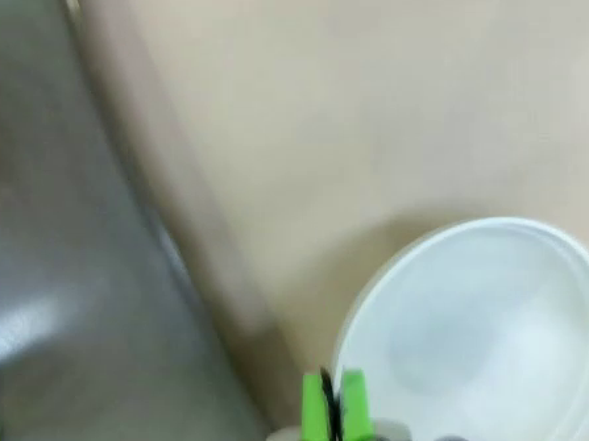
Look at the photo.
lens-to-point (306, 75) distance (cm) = 20.1
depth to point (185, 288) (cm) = 20.9
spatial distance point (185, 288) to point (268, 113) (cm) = 8.6
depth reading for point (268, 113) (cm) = 20.3
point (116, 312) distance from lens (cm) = 21.1
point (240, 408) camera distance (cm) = 21.8
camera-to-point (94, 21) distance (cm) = 19.6
